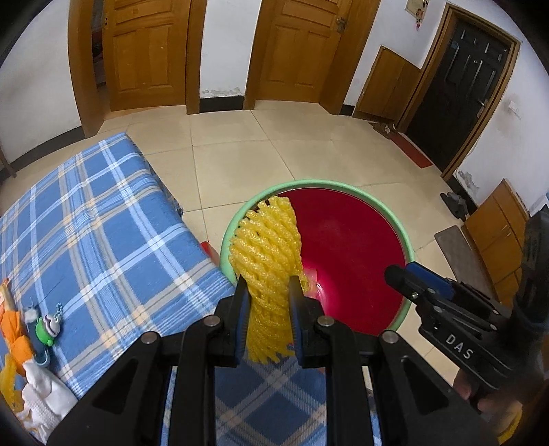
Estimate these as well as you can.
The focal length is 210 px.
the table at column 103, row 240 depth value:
0.16 meters
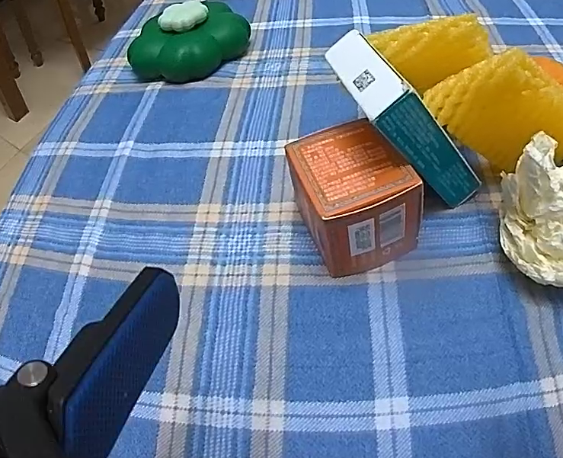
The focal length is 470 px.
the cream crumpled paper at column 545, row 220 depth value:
0.17 meters
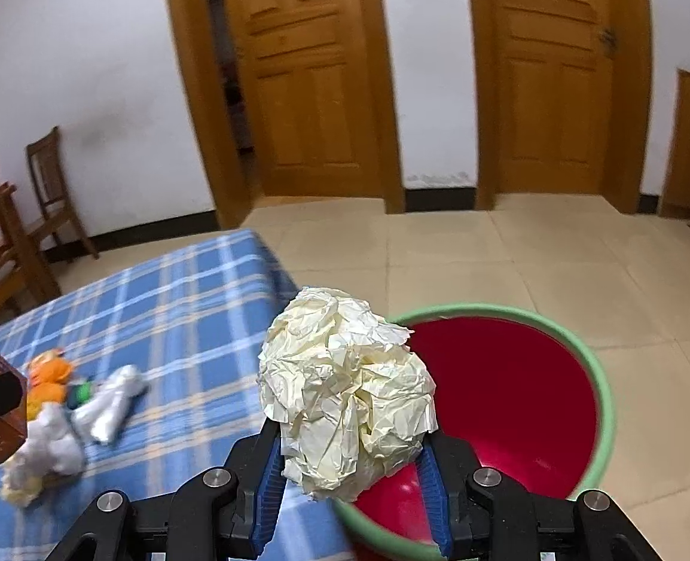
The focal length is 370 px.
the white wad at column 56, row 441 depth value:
0.20 meters
